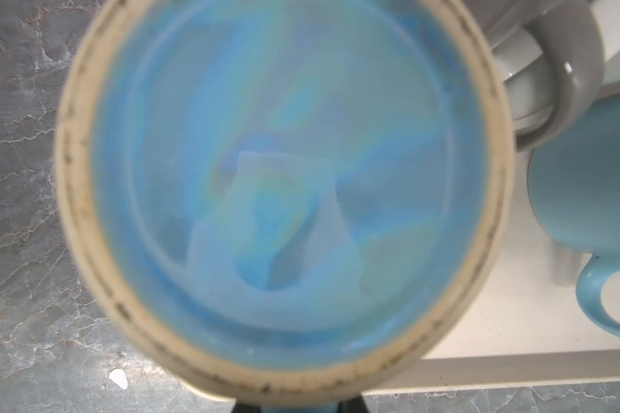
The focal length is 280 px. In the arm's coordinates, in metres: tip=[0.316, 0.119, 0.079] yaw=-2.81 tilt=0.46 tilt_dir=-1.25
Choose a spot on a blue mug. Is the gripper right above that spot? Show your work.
Blue mug: pixel (610, 176)
Spot straight below the gripper: (296, 304)
Gap right in the picture ≈ 0.139 m
Gap up in the picture ≈ 0.064 m
Picture right, in the arm's axes = (cos(yaw), sin(yaw)) = (cos(-2.81), sin(-2.81)) = (-0.946, -0.326)
Picture up, in the arm's axes = (-sin(yaw), cos(yaw)) = (0.326, -0.946)
Move = gap right · picture right + gap up · picture up = 0.139 · (-0.946, -0.326) + 0.064 · (0.326, -0.946) = (-0.111, -0.106) m
Target = tip + move = (0.316, 0.119) + (-0.111, -0.106) = (0.205, 0.013) m
Distance to move = √((-0.111)² + (-0.106)²) = 0.153 m
Lined up (within 0.02 m)? 0.153 ≥ 0.02, so no
